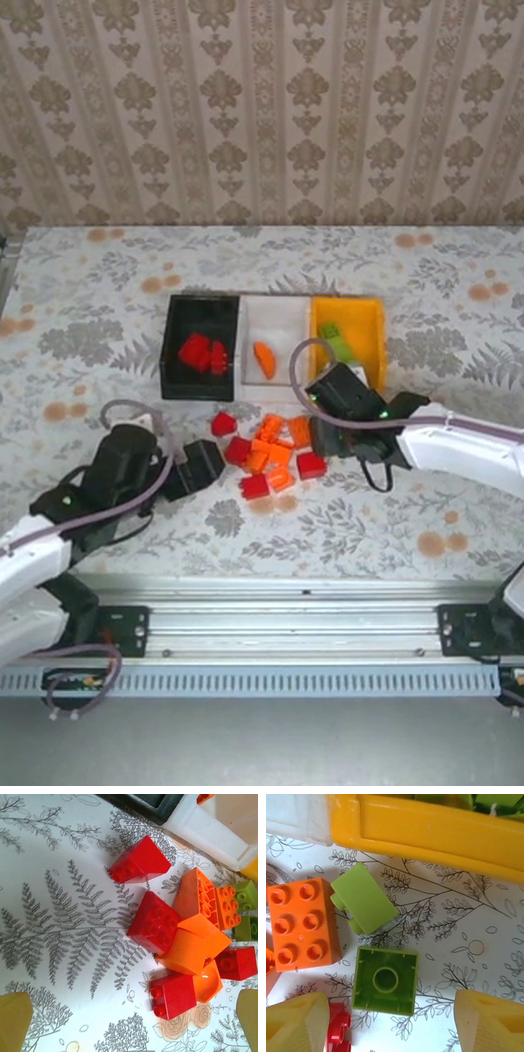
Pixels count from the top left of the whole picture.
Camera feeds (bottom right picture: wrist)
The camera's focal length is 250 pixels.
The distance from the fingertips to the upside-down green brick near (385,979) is 38 millimeters.
